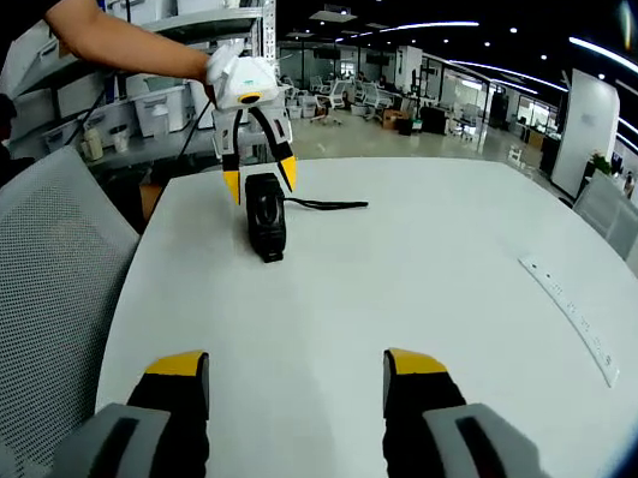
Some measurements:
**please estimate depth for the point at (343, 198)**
44.8 cm.

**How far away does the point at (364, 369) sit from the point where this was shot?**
20.1 cm.

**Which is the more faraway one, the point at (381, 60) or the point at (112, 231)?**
The point at (381, 60).

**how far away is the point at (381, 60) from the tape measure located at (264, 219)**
667.9 cm.

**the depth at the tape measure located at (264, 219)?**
29.3 cm.

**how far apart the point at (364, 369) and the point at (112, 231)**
36.6 cm.

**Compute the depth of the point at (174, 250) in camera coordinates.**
30.8 cm.

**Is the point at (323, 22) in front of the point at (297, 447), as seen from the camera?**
Nope.

